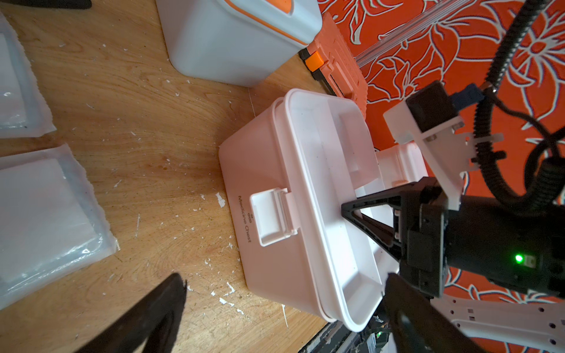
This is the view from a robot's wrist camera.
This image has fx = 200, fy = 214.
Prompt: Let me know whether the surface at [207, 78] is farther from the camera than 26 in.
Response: No

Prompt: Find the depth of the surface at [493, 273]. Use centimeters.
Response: Roughly 14.4 cm

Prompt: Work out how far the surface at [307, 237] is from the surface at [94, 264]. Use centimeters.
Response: Roughly 18.8 cm

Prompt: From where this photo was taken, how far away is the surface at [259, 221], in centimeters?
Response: Roughly 17.6 cm

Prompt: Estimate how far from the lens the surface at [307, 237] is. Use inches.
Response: Roughly 7.2 in

